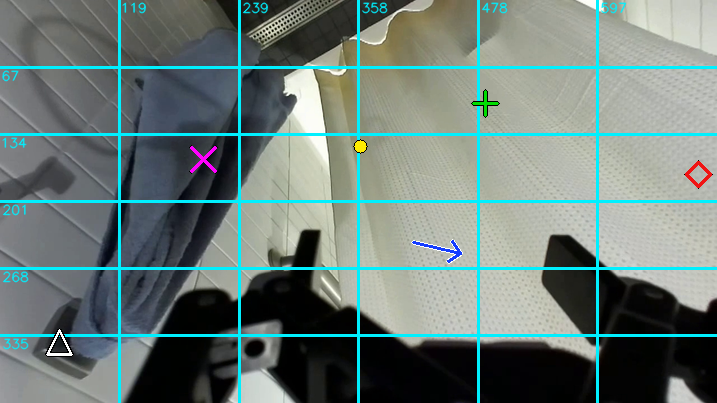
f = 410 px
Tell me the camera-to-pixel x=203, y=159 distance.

543 mm

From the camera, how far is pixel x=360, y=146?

869 mm

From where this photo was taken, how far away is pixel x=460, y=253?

554 mm

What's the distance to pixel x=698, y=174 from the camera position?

490 mm

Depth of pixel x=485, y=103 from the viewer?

772 mm

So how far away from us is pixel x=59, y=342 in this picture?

360 mm

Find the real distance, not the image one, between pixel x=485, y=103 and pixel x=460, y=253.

350 mm

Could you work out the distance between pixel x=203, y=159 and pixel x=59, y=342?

262 mm

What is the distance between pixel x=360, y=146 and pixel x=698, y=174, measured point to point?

558 mm

